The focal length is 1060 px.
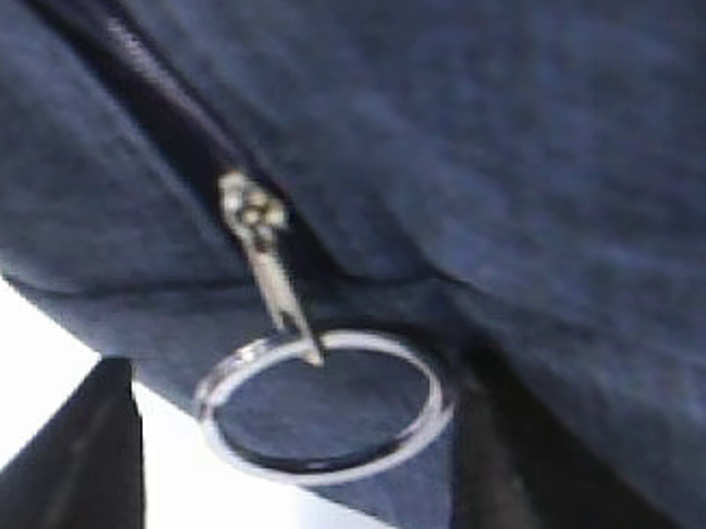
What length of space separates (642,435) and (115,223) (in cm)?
5.8

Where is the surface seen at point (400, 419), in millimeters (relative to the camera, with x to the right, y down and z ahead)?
(6, 19, 135)

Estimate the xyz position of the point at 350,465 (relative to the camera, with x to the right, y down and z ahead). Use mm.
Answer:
(0, 27, 144)

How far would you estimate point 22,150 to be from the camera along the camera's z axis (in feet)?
0.340

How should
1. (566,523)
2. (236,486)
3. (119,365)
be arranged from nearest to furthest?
(566,523) < (119,365) < (236,486)

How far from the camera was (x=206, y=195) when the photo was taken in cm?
10.6

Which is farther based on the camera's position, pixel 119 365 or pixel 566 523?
pixel 119 365

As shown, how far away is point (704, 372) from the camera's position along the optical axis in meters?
0.095

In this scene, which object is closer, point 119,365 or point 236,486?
point 119,365

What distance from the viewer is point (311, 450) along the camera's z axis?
147mm

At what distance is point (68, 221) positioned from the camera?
112 mm

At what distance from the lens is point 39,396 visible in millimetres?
248

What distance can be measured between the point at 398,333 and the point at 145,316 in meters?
0.031

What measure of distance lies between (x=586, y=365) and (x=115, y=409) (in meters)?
0.045

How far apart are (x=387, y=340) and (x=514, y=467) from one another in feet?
0.090

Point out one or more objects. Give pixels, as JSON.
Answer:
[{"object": "bag", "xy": [577, 50]}]

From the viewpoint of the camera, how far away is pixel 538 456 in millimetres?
95

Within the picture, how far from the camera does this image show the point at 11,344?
261 millimetres
